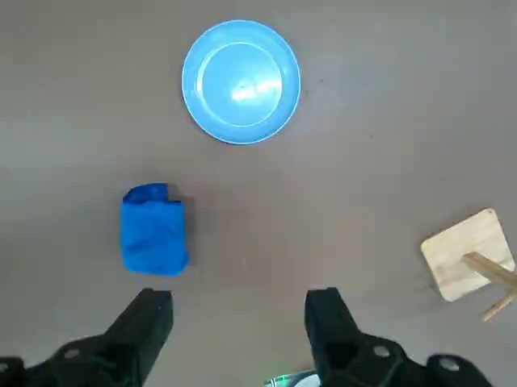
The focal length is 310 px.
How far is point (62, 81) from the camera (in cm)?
52.5
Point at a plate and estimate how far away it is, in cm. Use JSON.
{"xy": [241, 81], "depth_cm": 53.3}
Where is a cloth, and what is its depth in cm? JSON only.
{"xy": [154, 230], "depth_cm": 56.2}
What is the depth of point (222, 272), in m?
0.626
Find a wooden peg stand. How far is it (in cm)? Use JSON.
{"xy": [468, 258], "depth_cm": 61.9}
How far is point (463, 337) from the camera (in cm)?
69.5
